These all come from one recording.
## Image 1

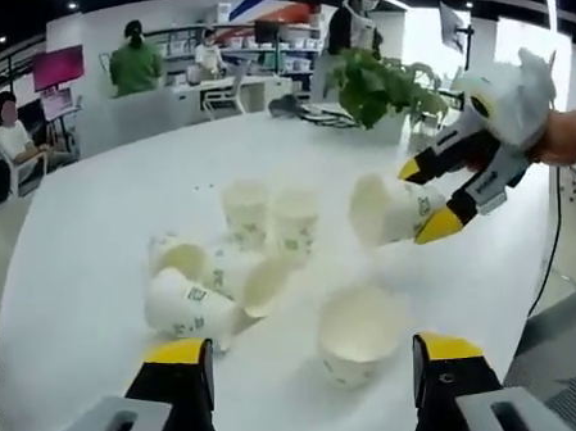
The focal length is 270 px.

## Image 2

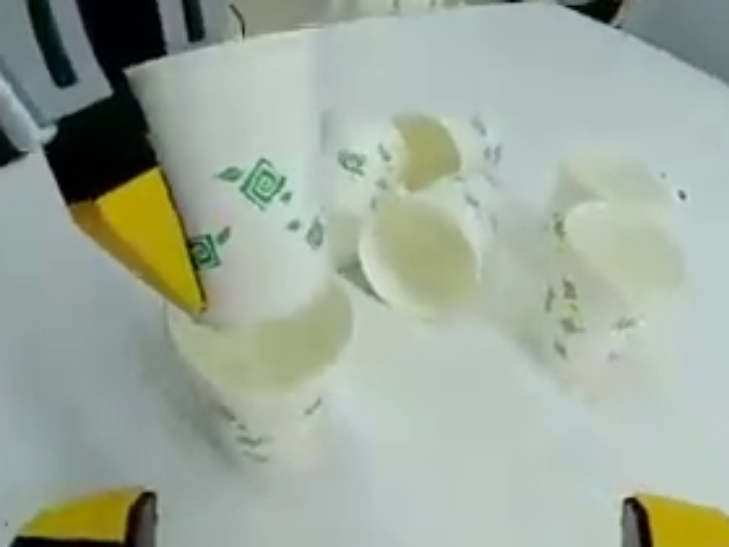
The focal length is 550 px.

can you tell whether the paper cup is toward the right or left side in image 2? Left
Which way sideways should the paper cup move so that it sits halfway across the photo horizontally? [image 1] Left
